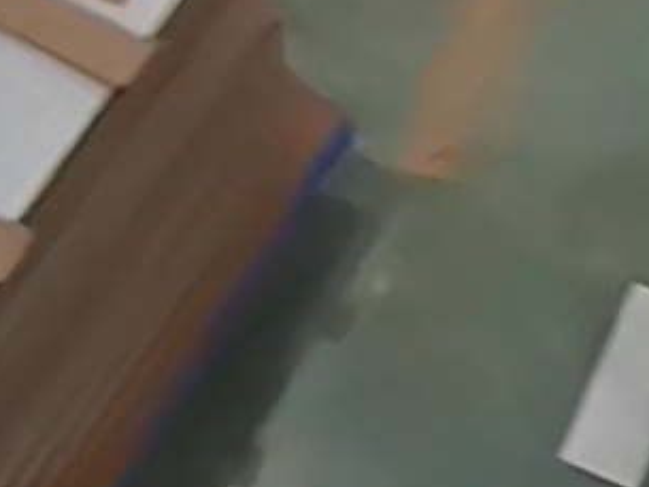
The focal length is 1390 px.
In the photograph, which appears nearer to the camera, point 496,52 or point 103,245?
point 103,245

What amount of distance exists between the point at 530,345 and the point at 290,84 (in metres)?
0.388

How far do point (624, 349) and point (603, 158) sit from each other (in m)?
0.248

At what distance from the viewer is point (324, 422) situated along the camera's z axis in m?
1.466

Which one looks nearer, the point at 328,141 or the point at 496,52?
the point at 328,141

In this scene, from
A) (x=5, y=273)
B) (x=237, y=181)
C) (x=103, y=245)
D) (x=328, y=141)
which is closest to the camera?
(x=5, y=273)

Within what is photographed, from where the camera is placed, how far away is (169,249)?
4.188 feet

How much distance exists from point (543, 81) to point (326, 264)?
13.94 inches

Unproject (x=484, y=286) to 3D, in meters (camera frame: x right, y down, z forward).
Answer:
(0.174, 0.047, 1.520)

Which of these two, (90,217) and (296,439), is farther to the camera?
(296,439)

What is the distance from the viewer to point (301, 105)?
1.359 m

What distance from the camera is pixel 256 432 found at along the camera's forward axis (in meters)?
1.466

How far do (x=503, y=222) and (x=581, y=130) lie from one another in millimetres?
156

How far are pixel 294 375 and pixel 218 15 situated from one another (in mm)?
450

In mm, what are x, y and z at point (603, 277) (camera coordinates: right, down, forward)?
(304, 38, 1503)

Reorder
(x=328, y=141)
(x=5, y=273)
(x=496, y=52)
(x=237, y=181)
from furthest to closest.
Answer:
(x=496, y=52)
(x=328, y=141)
(x=237, y=181)
(x=5, y=273)

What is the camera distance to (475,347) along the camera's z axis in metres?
1.486

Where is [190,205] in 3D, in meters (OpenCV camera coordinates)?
(-0.119, -0.034, 1.269)

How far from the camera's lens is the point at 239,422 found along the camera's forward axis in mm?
1458

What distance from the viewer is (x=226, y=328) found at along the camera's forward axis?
145.7 centimetres

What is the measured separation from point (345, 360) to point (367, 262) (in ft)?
0.376

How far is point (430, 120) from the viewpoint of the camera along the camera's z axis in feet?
5.299

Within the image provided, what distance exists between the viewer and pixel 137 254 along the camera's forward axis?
1.236 m
